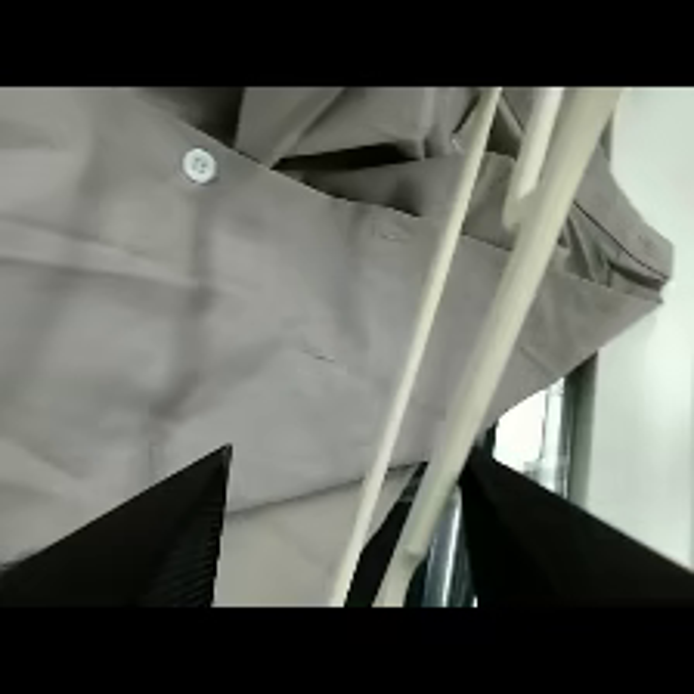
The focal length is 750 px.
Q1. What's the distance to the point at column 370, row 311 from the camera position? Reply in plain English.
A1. The camera depth at the point at column 370, row 311 is 12.5 inches.

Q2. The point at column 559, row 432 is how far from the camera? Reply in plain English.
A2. In this image, the depth of the point at column 559, row 432 is roughly 14.0 inches.

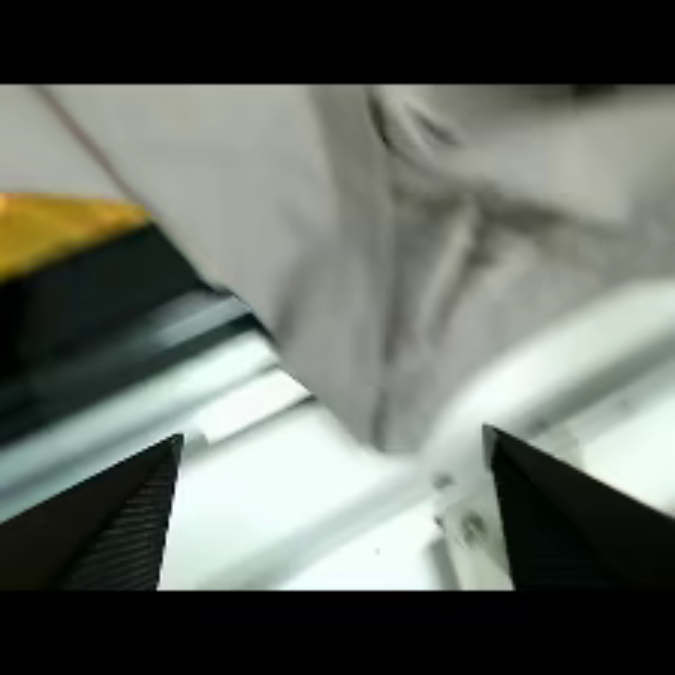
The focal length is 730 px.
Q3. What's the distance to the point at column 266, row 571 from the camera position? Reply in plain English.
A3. The camera depth at the point at column 266, row 571 is 15.1 inches.

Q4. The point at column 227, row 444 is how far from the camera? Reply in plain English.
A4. In this image, the depth of the point at column 227, row 444 is roughly 13.8 inches.

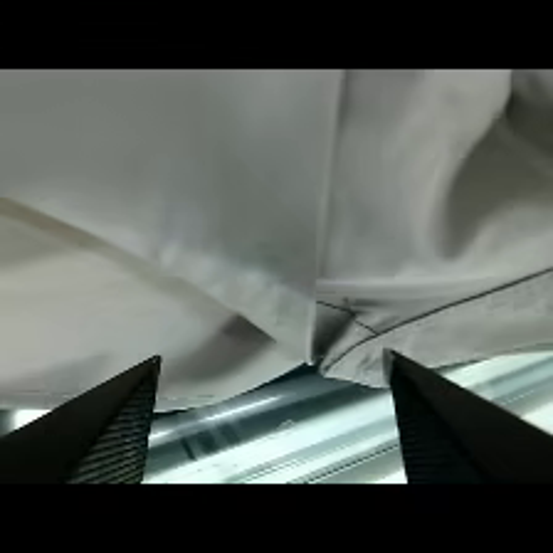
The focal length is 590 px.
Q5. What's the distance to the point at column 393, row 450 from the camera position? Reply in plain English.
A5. The camera depth at the point at column 393, row 450 is 12.5 inches.

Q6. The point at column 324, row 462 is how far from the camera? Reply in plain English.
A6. In this image, the depth of the point at column 324, row 462 is roughly 11.5 inches.

